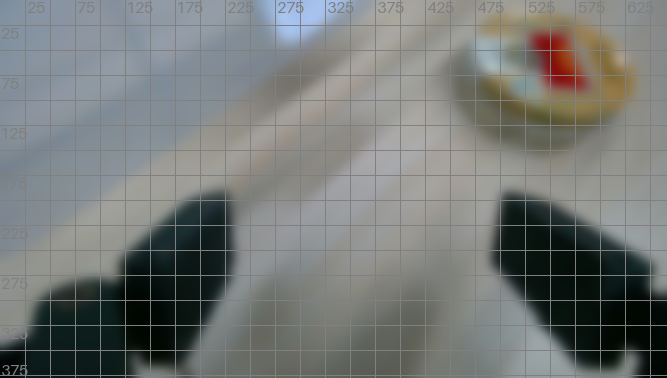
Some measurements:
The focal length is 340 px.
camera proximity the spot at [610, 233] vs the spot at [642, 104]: The spot at [610, 233].
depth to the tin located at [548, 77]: 14.5 centimeters.
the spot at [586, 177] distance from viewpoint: 15.2 centimeters.
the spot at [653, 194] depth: 14.8 centimeters.
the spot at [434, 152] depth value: 15.6 centimeters.
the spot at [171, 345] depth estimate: 6.5 centimeters.
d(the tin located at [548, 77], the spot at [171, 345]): 16.6 centimeters.
